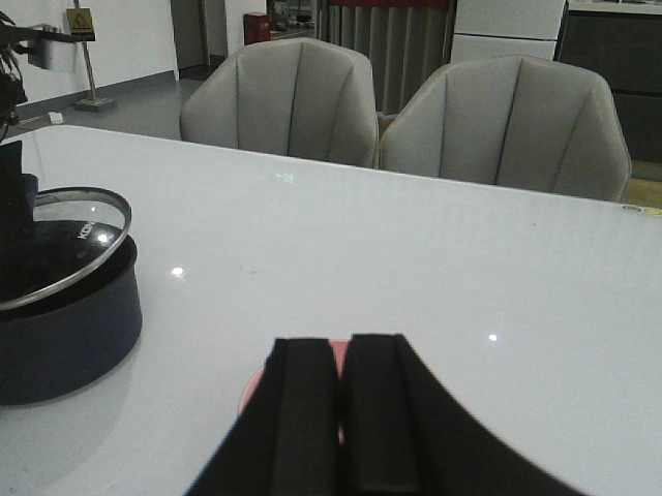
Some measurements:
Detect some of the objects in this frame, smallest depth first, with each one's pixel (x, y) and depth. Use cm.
black cooking pot: [70, 312], 37.3 cm
grey chair: [525, 122], 106.4 cm
grey chair: [308, 98], 120.9 cm

